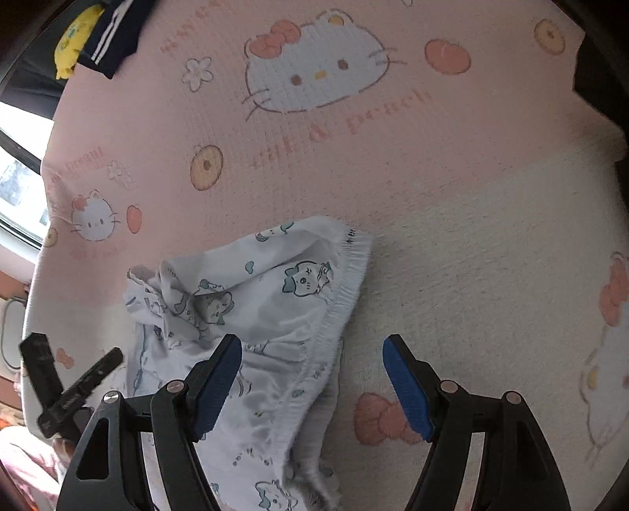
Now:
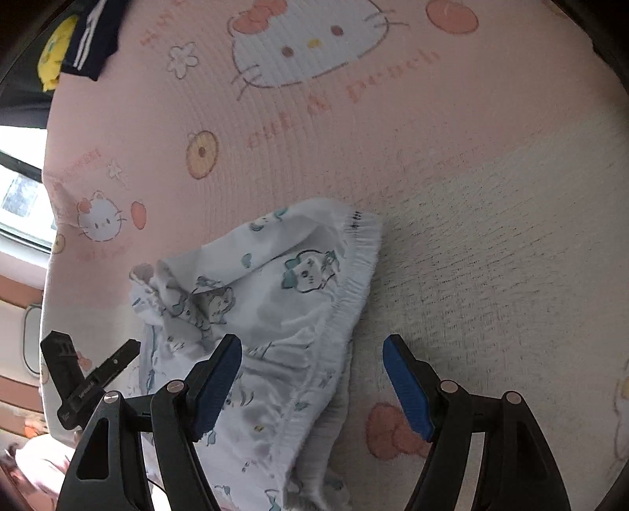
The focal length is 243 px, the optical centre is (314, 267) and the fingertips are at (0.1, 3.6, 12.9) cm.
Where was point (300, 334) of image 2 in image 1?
[297, 332]
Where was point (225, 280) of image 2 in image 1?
[226, 284]
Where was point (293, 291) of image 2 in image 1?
[291, 295]
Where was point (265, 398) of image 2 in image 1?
[264, 388]
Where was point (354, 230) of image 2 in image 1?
[348, 244]
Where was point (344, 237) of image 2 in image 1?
[339, 250]
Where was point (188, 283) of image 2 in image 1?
[190, 284]
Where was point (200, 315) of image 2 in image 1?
[198, 317]
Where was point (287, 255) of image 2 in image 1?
[287, 265]
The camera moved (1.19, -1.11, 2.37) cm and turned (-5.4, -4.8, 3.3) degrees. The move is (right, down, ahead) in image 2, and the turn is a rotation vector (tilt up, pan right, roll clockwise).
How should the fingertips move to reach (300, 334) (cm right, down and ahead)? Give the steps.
Match in image 1: (297, 332)
Lens distortion: small
With the camera's turn undone = (297, 332) rotated by (5.4, 4.8, -3.3) degrees = (321, 308)
Shift in y = 308 − 334 = -26 px
Pixels from centre = 308 − 267 = 41 px
Depth = (focal length × move down − pixels from centre × move ahead) ÷ shift = (243 × (-1.11) − 41 × 2.37) ÷ (-26) = (-269.73 − 97.17) ÷ (-26) = -366.9 ÷ (-26) = 14.1 cm
Right of the camera = (x − centre x) × depth ÷ focal length = (300 − 314) × 14.1 ÷ 243 = -0.8 cm
Down from the camera = (y − centre y) × depth ÷ focal length = (334 − 267) × 14.1 ÷ 243 = 3.9 cm
From the fingertips = (right, down, depth) − fingertips = (-0.8, 3.9, 14.1) − (0.1, 3.6, 12.9) = (-0.9, 0.3, 1.2) cm
If I closed now, would that point be between the fingertips? maybe
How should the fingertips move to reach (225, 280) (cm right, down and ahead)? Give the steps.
Match in image 1: (226, 284)
Lens distortion: small
With the camera's turn undone = (226, 284) rotated by (5.4, 4.8, -3.3) degrees = (249, 265)
Shift in x = 249 − 225 = 24 px
Pixels from centre = 249 − 314 = -65 px
Depth = (focal length × move right − pixels from centre × move ahead) ÷ shift = (243 × 1.19 − (-65) × 2.37) ÷ 24 = (289.17 − (-154.05)) ÷ 24 = 443.22 ÷ 24 = 18.5 cm
Right of the camera ≈ -7.2 cm
Down from the camera ≈ 1.0 cm
From the fingertips = (right, down, depth) − fingertips = (-7.2, 1.0, 18.5) − (0.1, 3.6, 12.9) = (-7.3, -2.6, 5.6) cm
If I closed now, would that point be between the fingertips? no
